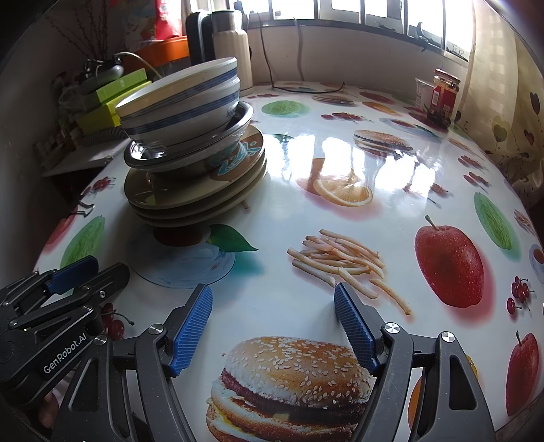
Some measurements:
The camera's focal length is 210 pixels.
Say the depth of pixel 318,142.
Answer: about 24.0 cm
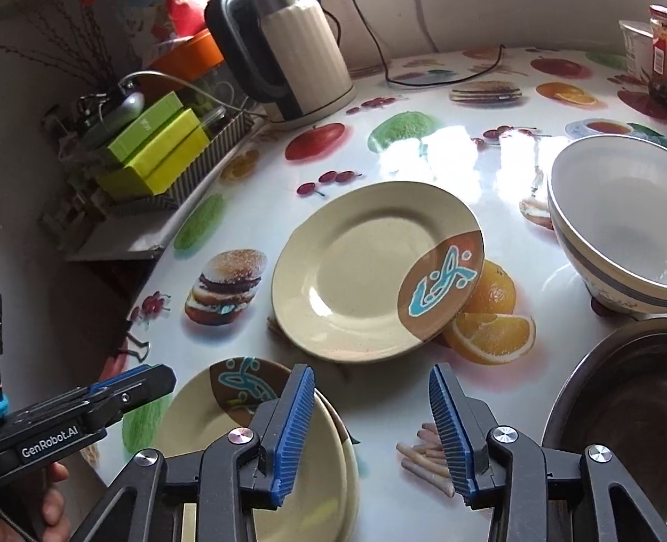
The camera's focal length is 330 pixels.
Say the depth of pixel 503,158.
Answer: about 24.9 cm
